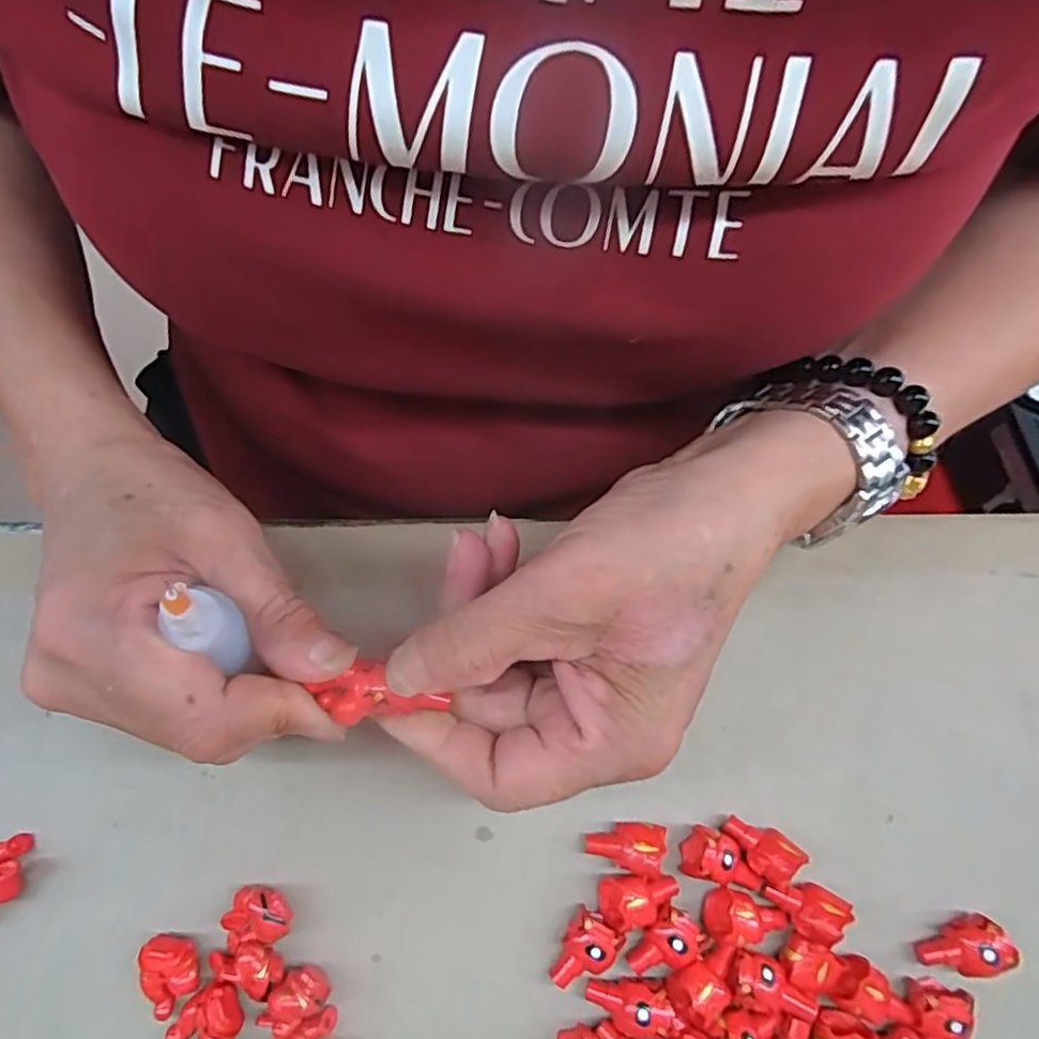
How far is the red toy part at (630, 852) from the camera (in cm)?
22.5
